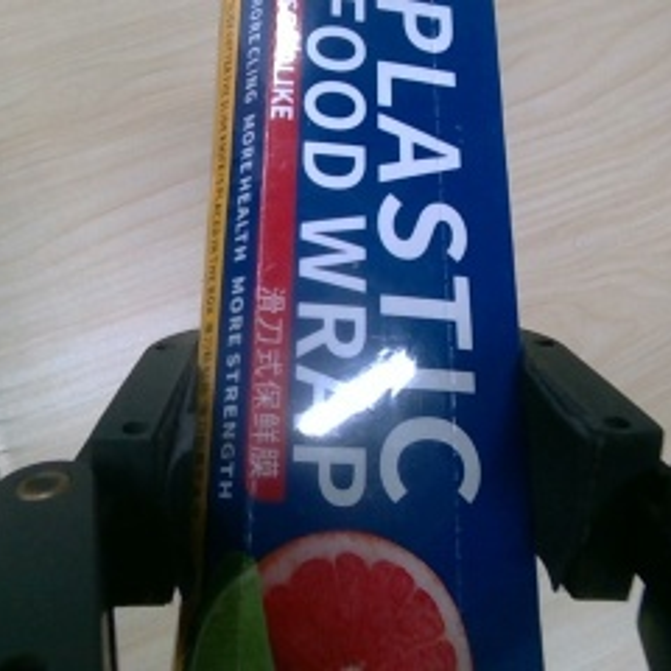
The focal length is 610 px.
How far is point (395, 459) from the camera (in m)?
0.08
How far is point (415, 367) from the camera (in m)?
0.09
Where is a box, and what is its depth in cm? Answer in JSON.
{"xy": [367, 552], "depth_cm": 7.9}
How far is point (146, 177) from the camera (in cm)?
27.3
